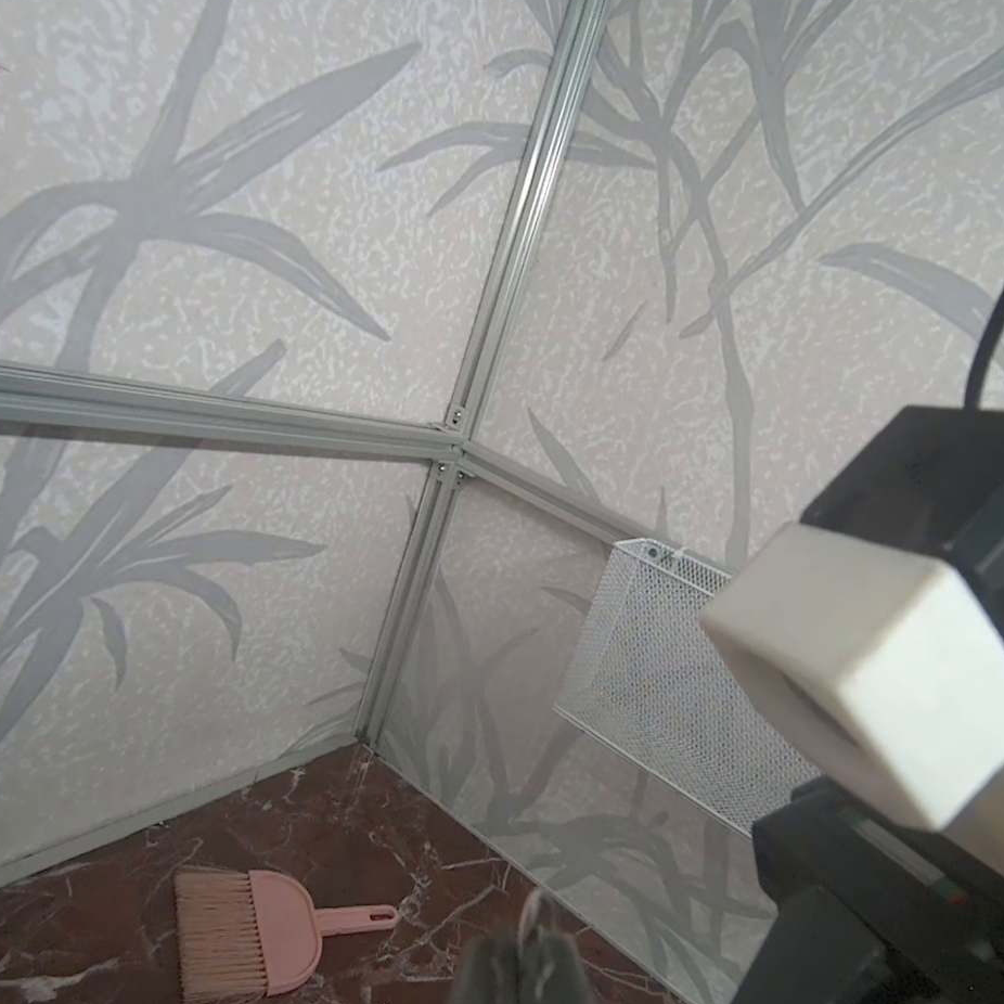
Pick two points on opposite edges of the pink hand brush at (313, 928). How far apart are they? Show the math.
Physical size: about 19.1 cm
Edges: (179, 938), (396, 922)
Size in the image = sqrt((396 - 179)^2 + (938 - 922)^2) = 218 px
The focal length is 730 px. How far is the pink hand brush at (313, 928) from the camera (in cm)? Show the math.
Distance from the camera = focal length * physical size / size in the image = 730 * 19.1 / 218 = 64.0 cm
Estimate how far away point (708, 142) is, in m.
0.757
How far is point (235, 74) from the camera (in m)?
0.537
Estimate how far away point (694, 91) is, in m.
0.760
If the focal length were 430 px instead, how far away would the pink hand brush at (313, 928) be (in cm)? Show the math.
Distance from the camera = focal length * physical size / size in the image = 430 * 19.1 / 218 = 37.7 cm
